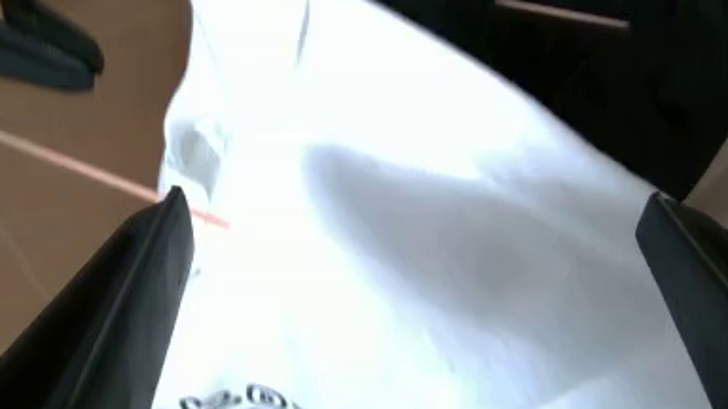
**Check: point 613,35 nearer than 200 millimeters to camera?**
no

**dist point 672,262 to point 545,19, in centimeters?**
43.5 centimeters

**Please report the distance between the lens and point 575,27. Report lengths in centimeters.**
53.6 centimeters

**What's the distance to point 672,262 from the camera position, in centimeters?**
13.3 centimeters

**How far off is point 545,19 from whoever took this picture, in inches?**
20.7 inches

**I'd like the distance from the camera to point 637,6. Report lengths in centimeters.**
52.5 centimeters

